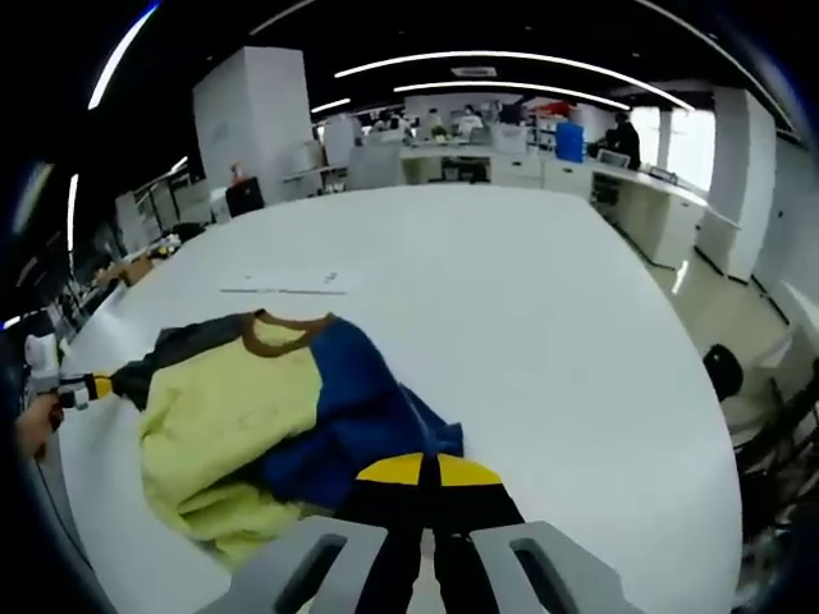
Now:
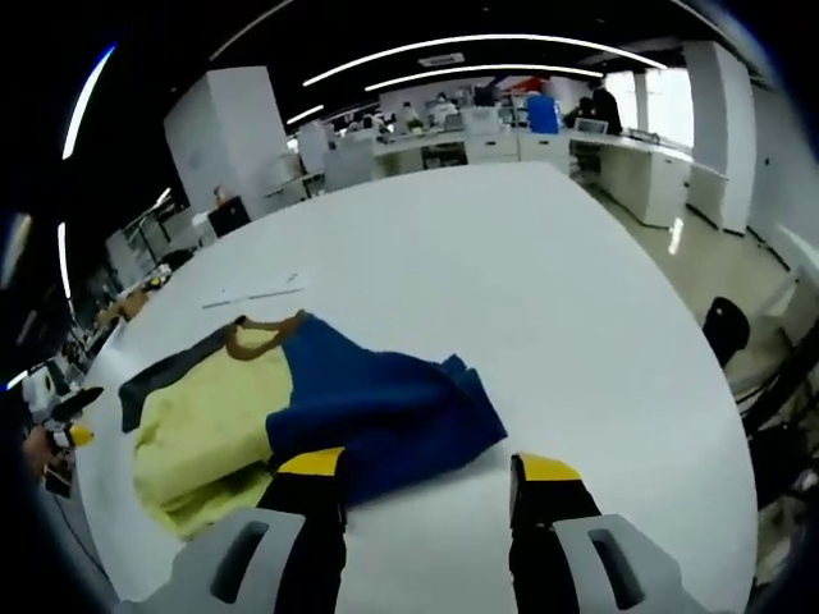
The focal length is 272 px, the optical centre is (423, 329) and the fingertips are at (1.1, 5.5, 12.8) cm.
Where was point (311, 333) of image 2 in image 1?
[340, 337]
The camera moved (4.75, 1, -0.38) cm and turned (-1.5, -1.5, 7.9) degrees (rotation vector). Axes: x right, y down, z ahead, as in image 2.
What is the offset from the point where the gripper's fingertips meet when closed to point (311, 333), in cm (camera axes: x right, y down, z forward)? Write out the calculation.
In image 1: (340, 337)
Lens distortion: too large to triangulate
Depth ≈ 24.7 cm
Right of the camera ≈ -10.8 cm
Down from the camera ≈ 0.3 cm
From the fingertips = (right, down, depth) - fingertips = (-10.8, 0.3, 24.7) - (1.1, 5.5, 12.8) = (-11.9, -5.2, 11.9) cm
Is that point where the fingertips would close? no
